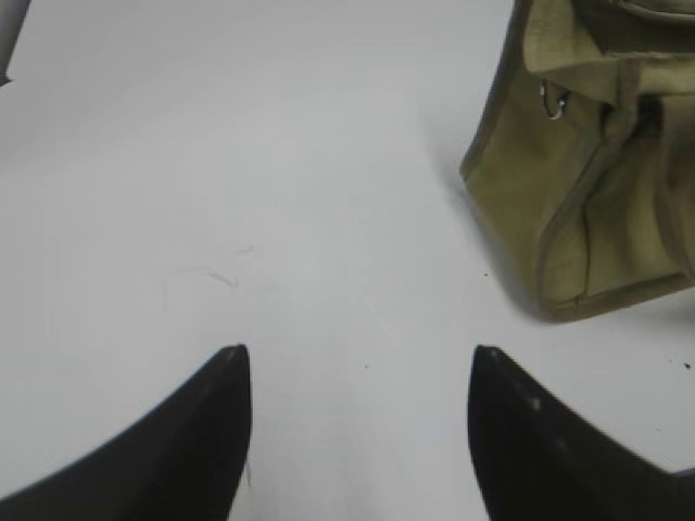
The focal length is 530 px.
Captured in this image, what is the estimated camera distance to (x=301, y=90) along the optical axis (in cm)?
58.1

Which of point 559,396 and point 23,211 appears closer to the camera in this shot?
point 559,396

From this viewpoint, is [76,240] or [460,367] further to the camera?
[76,240]

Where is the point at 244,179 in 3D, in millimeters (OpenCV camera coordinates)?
(-95, -59, 496)

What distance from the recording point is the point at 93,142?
0.54m

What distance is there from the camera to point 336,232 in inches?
17.75

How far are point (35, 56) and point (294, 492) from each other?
1.969 ft

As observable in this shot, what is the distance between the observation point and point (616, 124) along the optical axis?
0.28 meters

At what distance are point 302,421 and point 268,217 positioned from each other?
0.606 ft

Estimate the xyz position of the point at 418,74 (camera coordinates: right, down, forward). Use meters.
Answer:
(0.079, -0.187, 0.593)

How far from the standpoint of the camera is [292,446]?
0.34 metres

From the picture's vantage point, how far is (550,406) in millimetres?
91

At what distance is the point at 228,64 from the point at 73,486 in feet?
2.00

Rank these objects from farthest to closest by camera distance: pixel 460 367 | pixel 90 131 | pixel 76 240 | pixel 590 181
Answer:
pixel 90 131 → pixel 76 240 → pixel 460 367 → pixel 590 181

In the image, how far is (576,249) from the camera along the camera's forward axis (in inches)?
13.69

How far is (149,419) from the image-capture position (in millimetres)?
86

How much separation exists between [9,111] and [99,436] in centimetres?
40.5
